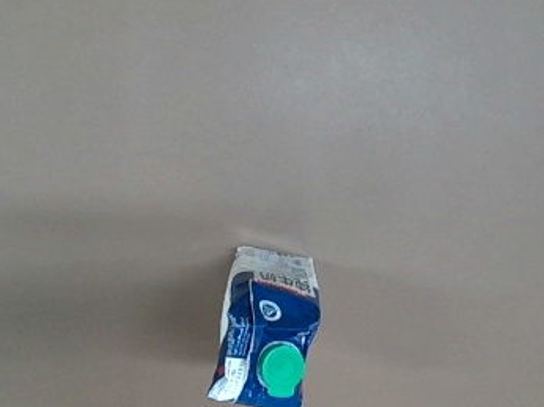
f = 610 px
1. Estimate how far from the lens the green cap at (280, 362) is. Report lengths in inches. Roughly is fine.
16 inches, roughly.
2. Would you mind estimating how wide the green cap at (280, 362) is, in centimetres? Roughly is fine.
3 centimetres, roughly.
